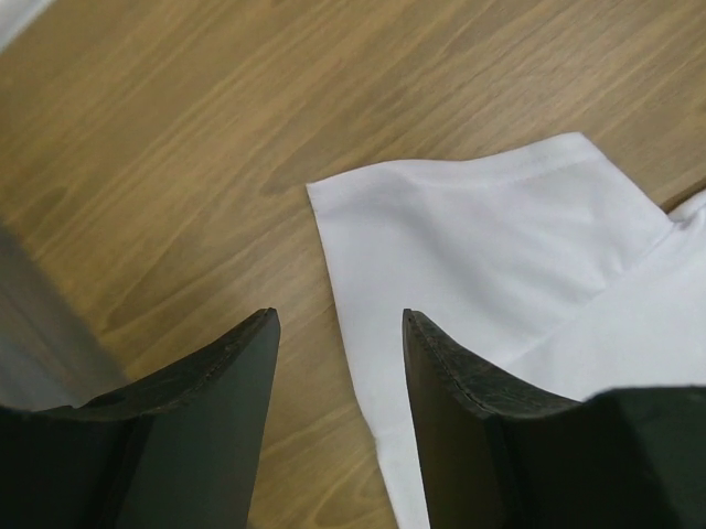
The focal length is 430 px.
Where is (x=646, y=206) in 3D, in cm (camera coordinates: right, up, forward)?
(14.5, 3.2, 21.3)

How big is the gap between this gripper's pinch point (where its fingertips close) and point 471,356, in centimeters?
5.9

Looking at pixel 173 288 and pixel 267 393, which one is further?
pixel 173 288

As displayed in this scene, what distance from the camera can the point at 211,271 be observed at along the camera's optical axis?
0.233 meters

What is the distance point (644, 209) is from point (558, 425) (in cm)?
21.6

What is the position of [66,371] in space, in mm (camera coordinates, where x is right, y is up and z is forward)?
(-168, -59, 248)

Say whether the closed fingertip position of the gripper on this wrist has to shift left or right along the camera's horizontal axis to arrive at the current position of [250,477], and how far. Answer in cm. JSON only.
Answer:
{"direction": "left", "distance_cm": 2.2}

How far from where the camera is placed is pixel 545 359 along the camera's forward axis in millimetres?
230

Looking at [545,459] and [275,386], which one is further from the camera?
[275,386]

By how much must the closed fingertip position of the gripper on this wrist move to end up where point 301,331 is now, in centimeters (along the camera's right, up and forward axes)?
(-2.4, -1.7, 8.6)

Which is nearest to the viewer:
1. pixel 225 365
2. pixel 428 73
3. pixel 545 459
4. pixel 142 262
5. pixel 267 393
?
pixel 545 459

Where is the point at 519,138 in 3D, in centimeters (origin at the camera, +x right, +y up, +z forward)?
(8.1, 6.6, 21.2)

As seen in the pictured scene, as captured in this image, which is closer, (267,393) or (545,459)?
(545,459)

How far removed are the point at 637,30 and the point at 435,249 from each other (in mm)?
139

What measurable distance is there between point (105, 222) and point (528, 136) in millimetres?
226

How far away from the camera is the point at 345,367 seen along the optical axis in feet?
0.782

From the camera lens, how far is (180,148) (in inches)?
8.79

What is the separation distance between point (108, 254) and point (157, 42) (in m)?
0.114

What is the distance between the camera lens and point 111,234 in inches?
9.18

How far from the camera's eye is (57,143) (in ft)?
0.744

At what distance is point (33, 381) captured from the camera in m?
0.251

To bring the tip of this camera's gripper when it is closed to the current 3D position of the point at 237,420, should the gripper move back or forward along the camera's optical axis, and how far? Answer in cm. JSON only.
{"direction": "back", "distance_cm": 5.1}

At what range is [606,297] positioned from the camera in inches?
8.74

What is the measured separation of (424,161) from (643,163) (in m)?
0.108

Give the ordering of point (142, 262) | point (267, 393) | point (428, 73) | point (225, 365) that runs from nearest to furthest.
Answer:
point (225, 365)
point (267, 393)
point (428, 73)
point (142, 262)

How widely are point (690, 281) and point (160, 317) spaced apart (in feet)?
0.922

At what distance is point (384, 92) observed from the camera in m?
0.213
